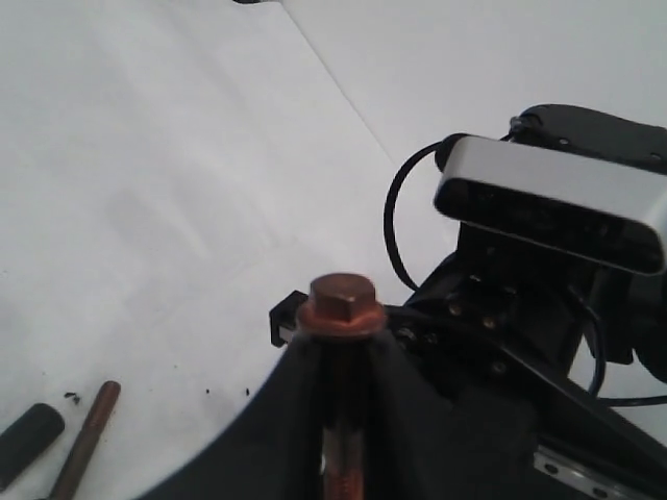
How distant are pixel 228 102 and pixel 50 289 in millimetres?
293

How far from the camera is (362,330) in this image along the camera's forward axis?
10.0 centimetres

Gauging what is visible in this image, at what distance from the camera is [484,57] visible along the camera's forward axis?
0.668 m

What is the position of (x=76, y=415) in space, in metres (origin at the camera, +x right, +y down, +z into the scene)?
(-0.124, 0.091, 0.251)

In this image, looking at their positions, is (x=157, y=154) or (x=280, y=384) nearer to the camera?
(x=280, y=384)

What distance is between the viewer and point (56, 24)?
39.7cm

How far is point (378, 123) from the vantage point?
755mm

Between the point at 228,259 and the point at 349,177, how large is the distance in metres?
0.272

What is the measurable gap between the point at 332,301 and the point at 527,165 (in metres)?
0.091

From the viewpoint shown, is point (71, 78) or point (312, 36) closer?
point (71, 78)

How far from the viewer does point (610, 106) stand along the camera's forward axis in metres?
0.623

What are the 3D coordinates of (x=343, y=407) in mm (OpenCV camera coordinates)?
(2, 37, 105)

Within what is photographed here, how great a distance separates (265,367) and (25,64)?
263 millimetres

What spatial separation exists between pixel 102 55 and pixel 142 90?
0.124ft

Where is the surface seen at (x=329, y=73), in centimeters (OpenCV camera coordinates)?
(-0.7, -23.1, 77.1)

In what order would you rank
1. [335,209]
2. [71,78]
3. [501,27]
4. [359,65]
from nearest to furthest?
[71,78]
[335,209]
[501,27]
[359,65]

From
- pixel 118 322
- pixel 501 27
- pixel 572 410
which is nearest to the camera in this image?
pixel 572 410

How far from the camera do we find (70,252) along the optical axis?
29.8cm

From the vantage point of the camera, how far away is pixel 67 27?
404 millimetres

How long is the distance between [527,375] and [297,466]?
101mm

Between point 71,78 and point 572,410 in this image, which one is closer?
point 572,410

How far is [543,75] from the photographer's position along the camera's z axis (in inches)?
25.36

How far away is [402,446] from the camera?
7.2 cm
